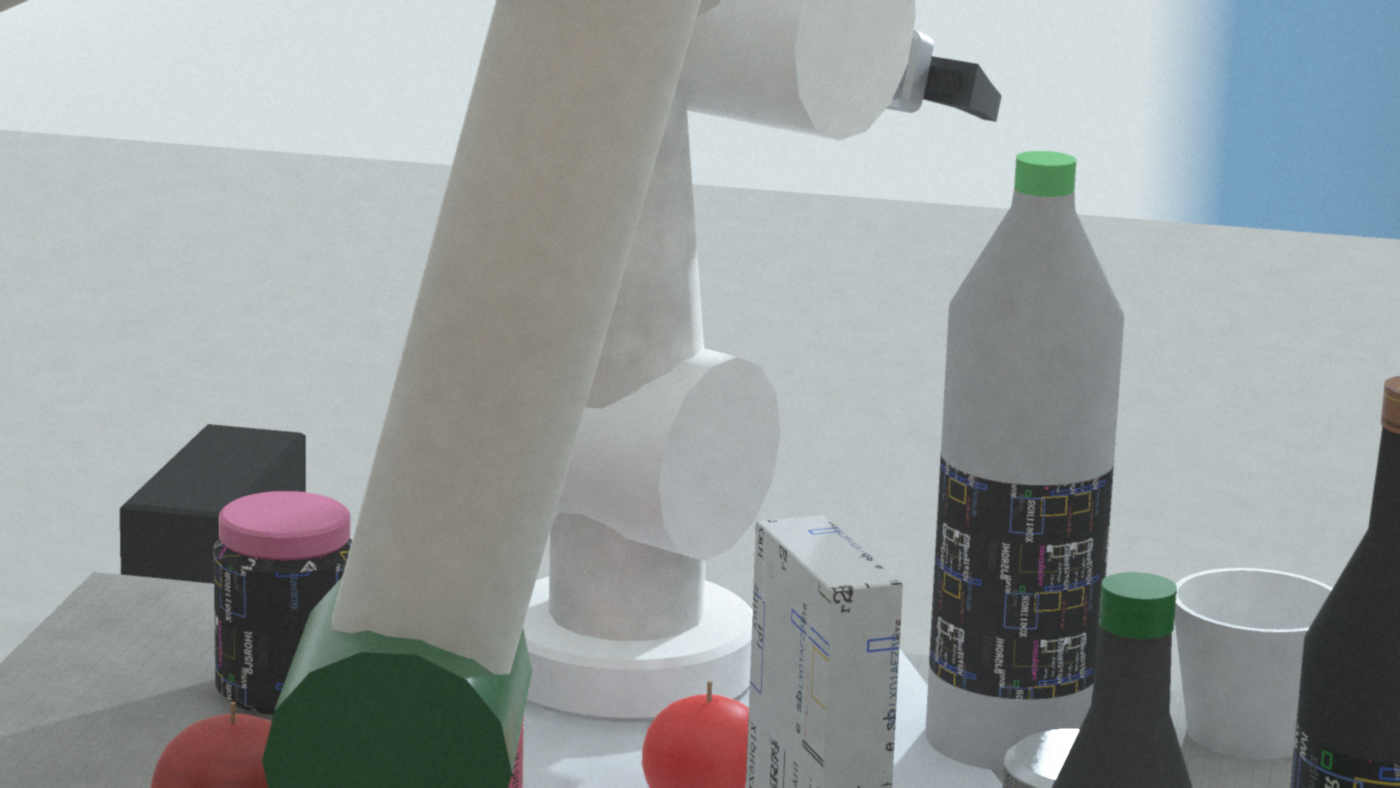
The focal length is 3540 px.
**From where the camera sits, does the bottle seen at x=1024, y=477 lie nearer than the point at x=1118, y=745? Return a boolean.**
False

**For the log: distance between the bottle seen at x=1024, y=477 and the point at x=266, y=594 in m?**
0.39 m.

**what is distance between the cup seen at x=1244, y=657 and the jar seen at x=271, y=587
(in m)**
0.50 m.

